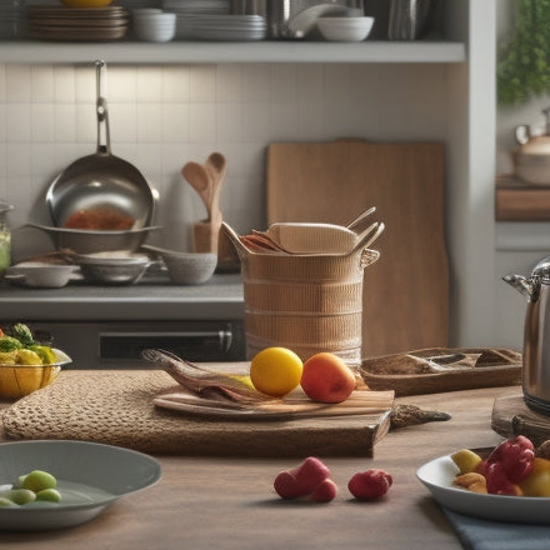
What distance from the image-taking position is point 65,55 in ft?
12.5

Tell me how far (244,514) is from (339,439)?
29cm

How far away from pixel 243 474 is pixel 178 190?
2.43 m

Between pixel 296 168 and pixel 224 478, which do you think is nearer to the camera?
pixel 224 478

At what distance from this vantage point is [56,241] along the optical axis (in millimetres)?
4052

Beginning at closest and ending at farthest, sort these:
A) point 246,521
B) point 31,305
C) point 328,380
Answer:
point 246,521 → point 328,380 → point 31,305

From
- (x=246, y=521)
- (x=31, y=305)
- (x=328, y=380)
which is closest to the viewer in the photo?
(x=246, y=521)

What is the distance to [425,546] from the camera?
1.56m

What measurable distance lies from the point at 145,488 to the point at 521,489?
0.44 m

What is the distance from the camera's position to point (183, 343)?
3.64m

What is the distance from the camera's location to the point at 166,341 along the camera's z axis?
11.9 ft

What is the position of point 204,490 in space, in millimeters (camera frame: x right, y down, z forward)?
(-88, 269, 1766)

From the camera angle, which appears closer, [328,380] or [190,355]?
[328,380]

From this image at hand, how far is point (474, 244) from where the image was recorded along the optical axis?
388 cm

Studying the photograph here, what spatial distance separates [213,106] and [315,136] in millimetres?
323

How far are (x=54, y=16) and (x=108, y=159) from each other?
50cm

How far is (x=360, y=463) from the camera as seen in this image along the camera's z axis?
1.91 meters

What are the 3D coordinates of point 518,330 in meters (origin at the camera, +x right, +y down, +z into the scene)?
(0.67, 0.15, 3.91)

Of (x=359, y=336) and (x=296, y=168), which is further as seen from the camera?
(x=296, y=168)

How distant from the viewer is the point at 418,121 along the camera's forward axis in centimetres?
424

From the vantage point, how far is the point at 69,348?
363 centimetres

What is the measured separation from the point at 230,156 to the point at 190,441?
2.36 metres

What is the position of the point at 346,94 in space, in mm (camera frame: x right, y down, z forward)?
(218, -546, 4232)
